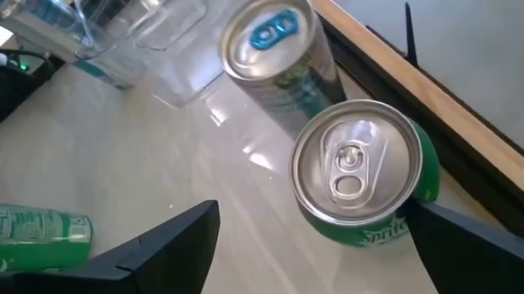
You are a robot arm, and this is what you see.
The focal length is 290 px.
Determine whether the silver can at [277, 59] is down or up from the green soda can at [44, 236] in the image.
up

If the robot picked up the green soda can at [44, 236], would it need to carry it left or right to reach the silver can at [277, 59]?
right

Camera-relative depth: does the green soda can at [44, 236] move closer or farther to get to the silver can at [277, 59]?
closer

